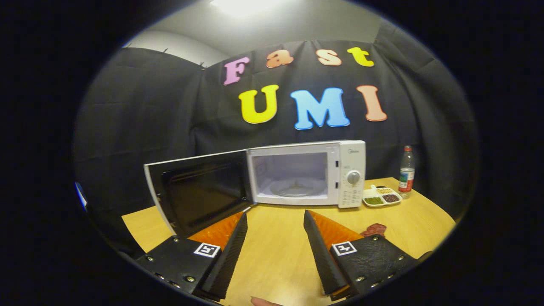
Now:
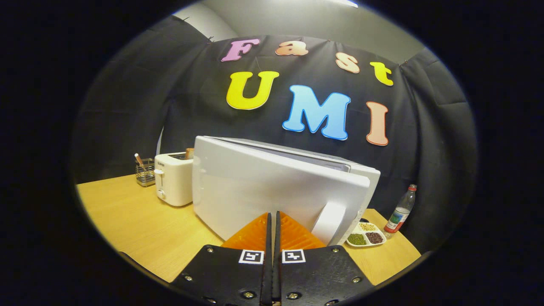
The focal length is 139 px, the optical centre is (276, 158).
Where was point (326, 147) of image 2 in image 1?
[335, 135]
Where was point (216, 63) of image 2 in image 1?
[220, 88]
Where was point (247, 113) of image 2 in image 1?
[264, 125]
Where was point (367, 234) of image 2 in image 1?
[384, 196]
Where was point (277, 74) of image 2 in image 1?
[276, 86]
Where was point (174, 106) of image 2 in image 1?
[199, 132]
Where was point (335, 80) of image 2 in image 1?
[324, 77]
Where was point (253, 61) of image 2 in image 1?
[252, 79]
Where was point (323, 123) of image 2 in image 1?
[326, 116]
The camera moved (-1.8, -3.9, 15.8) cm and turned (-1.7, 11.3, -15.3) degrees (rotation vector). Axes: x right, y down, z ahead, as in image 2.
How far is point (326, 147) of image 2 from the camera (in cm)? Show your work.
Match in image 1: (335, 135)
Lens distortion: too large to triangulate
Depth by eye ~ 65.3 cm
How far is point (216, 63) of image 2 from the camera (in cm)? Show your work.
Match in image 1: (220, 88)
Lens distortion: too large to triangulate
Depth by eye ~ 72.6 cm
